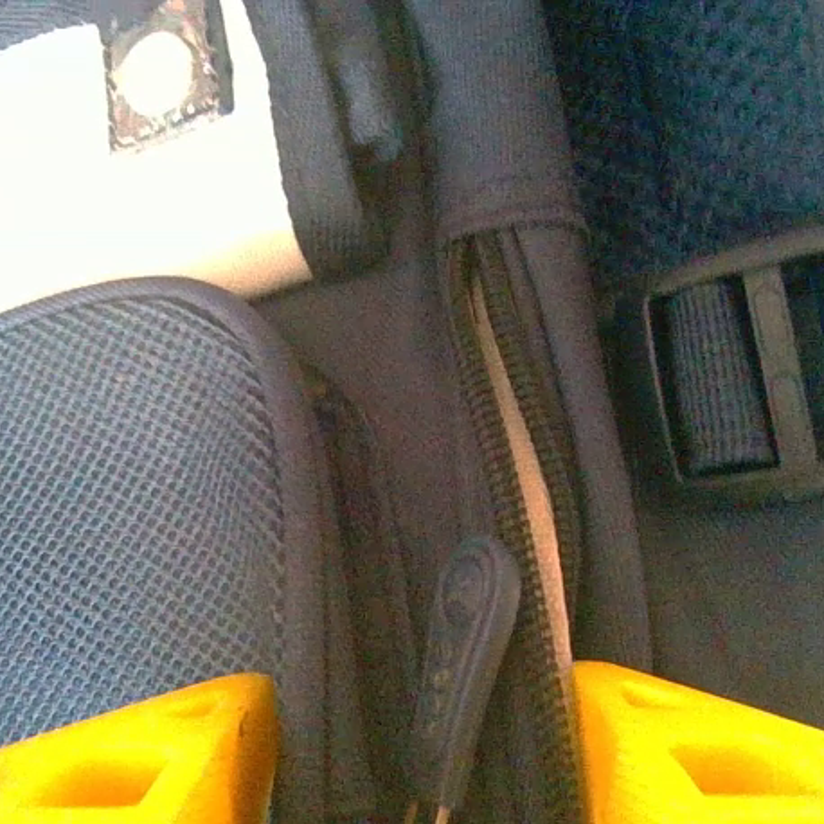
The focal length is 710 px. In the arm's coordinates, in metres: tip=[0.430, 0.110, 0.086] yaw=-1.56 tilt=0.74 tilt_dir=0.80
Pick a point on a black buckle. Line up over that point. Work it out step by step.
Black buckle: at (792, 360)
Where the gripper would land: (418, 701)
Gap right in the image ~ 0.043 m
Gap up in the image ~ 0.044 m
Image right, in the arm's axes = (cos(yaw), sin(yaw)) = (cos(-1.56), sin(-1.56)) = (0.011, -1.000)
Image up, in the arm's axes = (-sin(yaw), cos(yaw)) = (1.000, 0.011)
Move = gap right * image right + gap up * image up = 0.043 * (0.011, -1.000) + 0.044 * (1.000, 0.011) = (0.044, -0.043) m
Goal = tip + move = (0.430, 0.110) + (0.044, -0.043) = (0.474, 0.067) m
Distance to move = sqrt(0.044**2 + (-0.043)**2) = 0.062 m
Lined up before the move (within 0.02 m)? 0.062 >= 0.02, so no
